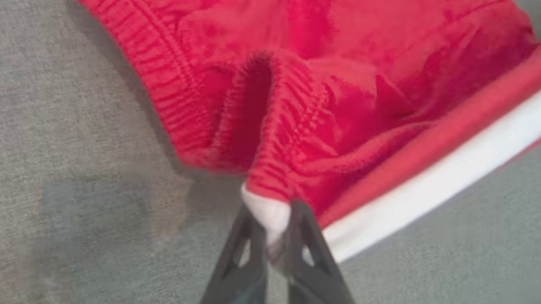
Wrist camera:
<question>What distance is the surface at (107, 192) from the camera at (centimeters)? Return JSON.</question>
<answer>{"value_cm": 15.8}</answer>
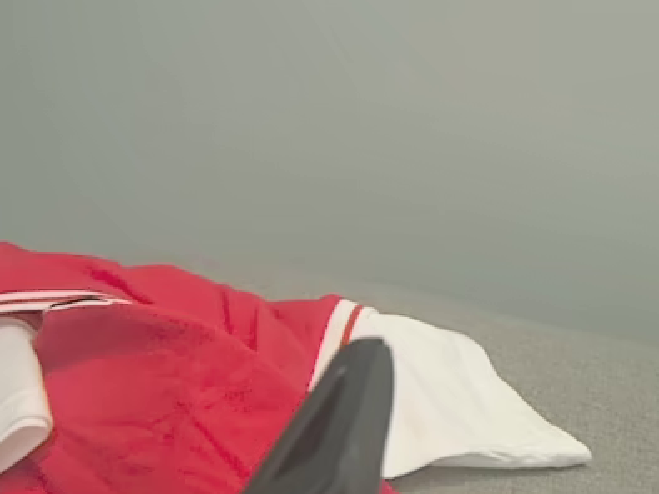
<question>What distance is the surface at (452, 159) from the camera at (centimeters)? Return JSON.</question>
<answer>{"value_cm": 74.1}</answer>
